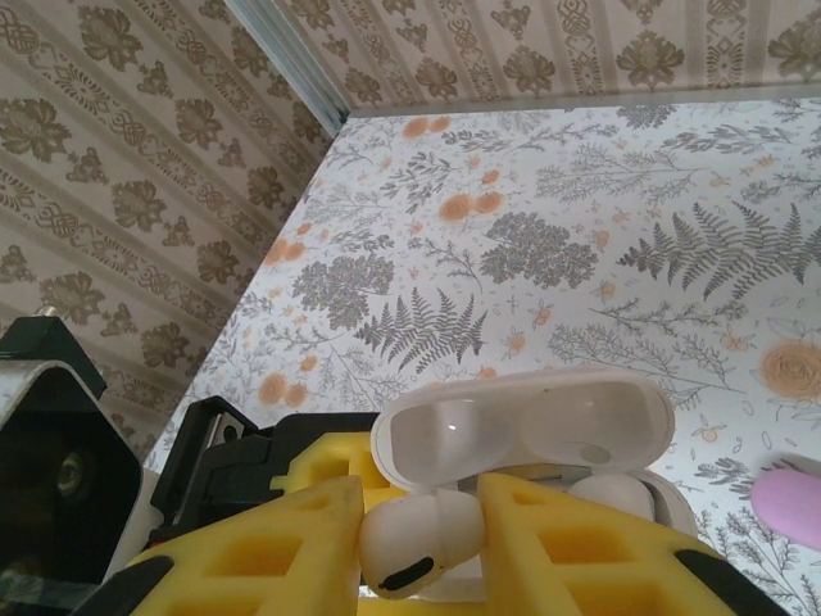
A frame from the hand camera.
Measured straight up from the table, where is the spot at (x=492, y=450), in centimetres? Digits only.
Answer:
32.4
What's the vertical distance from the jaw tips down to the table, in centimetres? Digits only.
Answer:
33.3
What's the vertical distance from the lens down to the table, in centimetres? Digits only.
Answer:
42.1
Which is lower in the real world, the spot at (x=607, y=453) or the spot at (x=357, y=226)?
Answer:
spot at (x=357, y=226)
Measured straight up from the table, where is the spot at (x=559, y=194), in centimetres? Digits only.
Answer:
0.0
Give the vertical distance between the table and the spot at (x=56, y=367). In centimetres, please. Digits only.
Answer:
37.6
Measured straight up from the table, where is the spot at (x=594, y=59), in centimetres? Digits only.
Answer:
2.9
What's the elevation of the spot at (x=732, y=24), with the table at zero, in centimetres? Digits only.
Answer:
5.3
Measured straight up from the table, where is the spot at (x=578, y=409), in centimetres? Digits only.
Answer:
32.3
